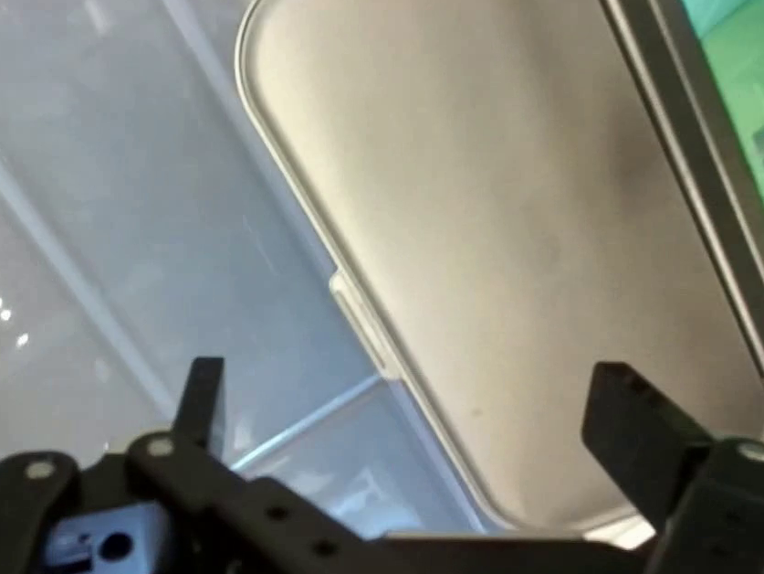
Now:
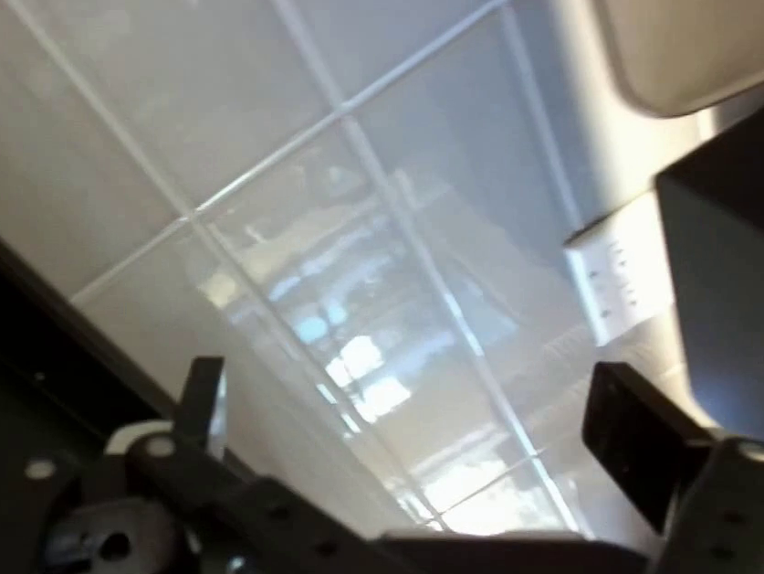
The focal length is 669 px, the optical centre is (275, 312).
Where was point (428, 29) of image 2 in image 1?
[326, 391]
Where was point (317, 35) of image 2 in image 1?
hidden
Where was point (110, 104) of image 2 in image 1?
out of view
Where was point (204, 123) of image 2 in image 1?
hidden
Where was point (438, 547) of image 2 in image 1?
on the gripper
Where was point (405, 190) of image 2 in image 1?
hidden
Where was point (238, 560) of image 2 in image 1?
on the gripper
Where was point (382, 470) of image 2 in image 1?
out of view
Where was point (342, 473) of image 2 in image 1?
out of view
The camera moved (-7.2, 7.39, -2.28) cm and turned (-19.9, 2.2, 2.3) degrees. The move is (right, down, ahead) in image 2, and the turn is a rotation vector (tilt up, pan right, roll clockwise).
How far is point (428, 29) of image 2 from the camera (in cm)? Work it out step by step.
Match in image 1: (326, 391)
Lens distortion: small
With the camera's turn undone = (326, 391) rotated by (19.9, -2.2, -2.3) degrees = (299, 154)
Parallax in x = 299 − 428 = -129 px
Pixels from centre = 299 − 275 = 24 px
Depth = (focal length × move right − pixels from centre × move ahead) / parallax = (669 × (-7.2) − 24 × (-2.28)) / (-129) = (-4816.8 − (-54.72)) / (-129) = -4762.08 / (-129) = 36.9 cm
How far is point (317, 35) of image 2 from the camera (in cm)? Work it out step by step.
Match in image 1: hidden, so can't triangulate
Estimated depth ≈ 35.3 cm
